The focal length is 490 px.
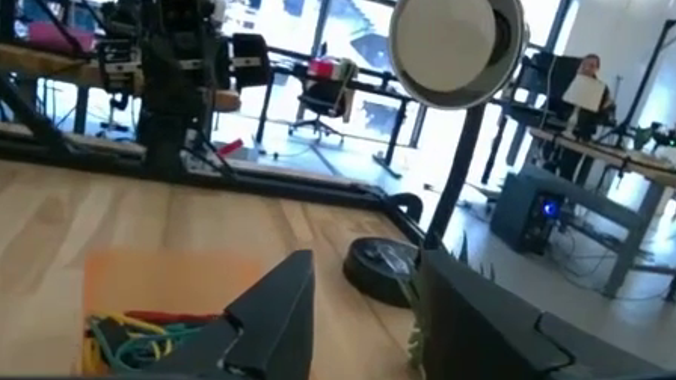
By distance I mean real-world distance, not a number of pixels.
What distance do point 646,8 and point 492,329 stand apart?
539.8cm

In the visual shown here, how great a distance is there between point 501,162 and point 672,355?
2288mm

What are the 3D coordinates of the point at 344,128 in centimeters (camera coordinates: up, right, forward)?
(61.3, 6.7, 495.1)

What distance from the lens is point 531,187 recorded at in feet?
11.57

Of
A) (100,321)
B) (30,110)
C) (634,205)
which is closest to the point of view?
(100,321)

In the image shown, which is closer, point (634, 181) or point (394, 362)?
point (394, 362)

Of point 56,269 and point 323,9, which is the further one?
point 323,9

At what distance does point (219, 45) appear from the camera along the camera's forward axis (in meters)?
0.57

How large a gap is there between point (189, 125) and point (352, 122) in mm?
4288

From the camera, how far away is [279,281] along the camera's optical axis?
86mm

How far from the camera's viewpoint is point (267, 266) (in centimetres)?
55.2

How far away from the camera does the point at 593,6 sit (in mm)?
4685

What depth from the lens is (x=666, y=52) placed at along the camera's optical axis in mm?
4094

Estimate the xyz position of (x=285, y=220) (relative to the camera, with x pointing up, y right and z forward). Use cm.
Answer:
(-4.4, -7.4, 69.7)

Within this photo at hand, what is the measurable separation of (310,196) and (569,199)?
10.596 feet

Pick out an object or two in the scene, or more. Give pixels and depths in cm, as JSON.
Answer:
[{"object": "bin", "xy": [154, 282], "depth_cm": 46.0}]

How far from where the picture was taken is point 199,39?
554 mm

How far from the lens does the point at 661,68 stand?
13.519 feet
